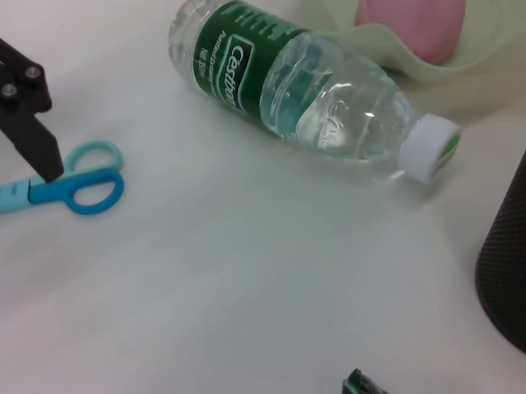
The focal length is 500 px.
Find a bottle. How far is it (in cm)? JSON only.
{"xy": [315, 92], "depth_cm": 25.4}
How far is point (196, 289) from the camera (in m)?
0.252
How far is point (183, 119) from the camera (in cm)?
32.3
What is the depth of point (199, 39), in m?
0.286
